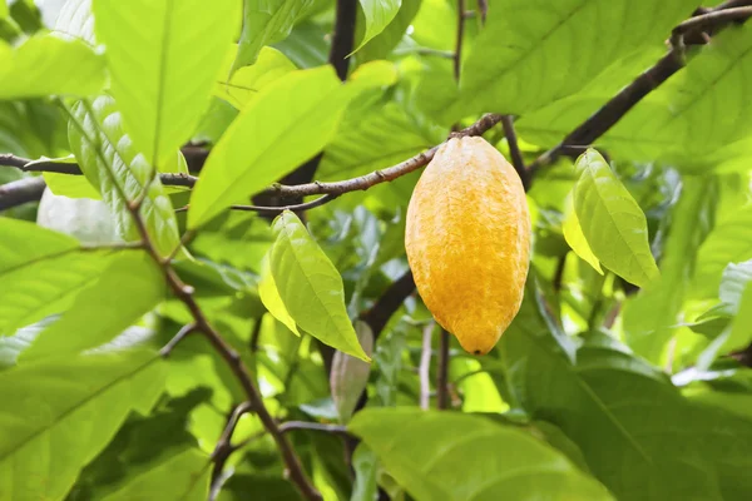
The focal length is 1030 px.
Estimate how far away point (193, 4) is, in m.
0.646
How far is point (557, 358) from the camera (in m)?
1.131
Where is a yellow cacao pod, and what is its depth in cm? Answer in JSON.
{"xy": [470, 241], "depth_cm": 73.0}
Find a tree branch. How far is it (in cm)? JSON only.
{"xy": [228, 360], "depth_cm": 88.9}
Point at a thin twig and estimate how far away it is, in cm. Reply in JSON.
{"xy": [384, 172], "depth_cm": 81.1}
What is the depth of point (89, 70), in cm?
65.1
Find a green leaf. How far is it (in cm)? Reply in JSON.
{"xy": [276, 137], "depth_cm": 65.6}
